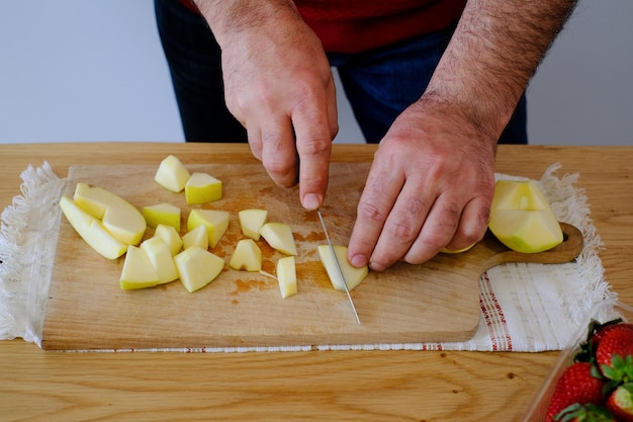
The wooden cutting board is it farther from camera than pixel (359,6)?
No

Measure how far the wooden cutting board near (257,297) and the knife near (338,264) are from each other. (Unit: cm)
7.0 cm

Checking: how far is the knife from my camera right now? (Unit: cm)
82.8 cm

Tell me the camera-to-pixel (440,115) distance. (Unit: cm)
81.9 cm

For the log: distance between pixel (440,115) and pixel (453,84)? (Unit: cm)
3.8 cm

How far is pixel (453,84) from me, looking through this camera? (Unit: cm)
84.1 cm

